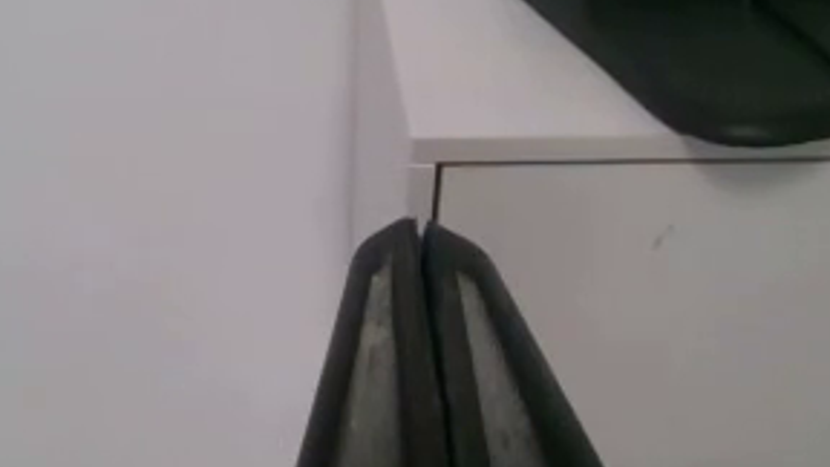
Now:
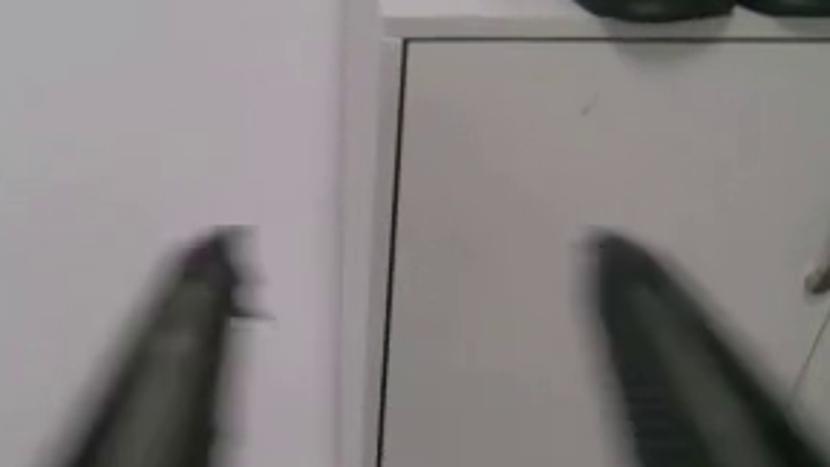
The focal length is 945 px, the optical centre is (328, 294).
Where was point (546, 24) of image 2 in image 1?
[614, 144]
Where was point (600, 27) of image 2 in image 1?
[682, 146]
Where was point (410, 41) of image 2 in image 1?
[445, 166]
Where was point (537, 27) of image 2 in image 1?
[603, 147]
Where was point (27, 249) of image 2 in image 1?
[3, 329]
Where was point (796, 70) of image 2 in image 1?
out of view
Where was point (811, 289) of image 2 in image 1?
out of view
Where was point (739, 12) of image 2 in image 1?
out of view
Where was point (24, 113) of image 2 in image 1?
out of view
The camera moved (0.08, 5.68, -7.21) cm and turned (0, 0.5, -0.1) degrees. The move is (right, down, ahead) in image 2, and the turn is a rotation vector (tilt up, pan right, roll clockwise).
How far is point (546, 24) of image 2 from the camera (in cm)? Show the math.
Same point in image 1: (614, 144)
Lens distortion: small
Without the rotation = (614, 144) rotated by (0, -0.5, 0.1) degrees = (605, 145)
Disparity in y = 145 − 24 = 121 px
Pixels from centre = 145 − 294 = -149 px
Depth = (focal length × move down − pixels from centre × move ahead) ÷ disparity = (945 × 5.68 − (-149) × (-7.21)) ÷ 121 = (5367.6 − 1074.29) ÷ 121 = 4293.31 ÷ 121 = 35.5 cm
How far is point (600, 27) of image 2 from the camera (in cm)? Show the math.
Same point in image 1: (682, 146)
Lens distortion: small
Without the rotation = (682, 146) rotated by (0, -0.5, 0.1) degrees = (673, 147)
Disparity in y = 147 − 27 = 120 px
Pixels from centre = 147 − 294 = -147 px
Depth = (focal length × move down − pixels from centre × move ahead) ÷ disparity = (945 × 5.68 − (-147) × (-7.21)) ÷ 120 = (5367.6 − 1059.87) ÷ 120 = 4307.73 ÷ 120 = 35.9 cm
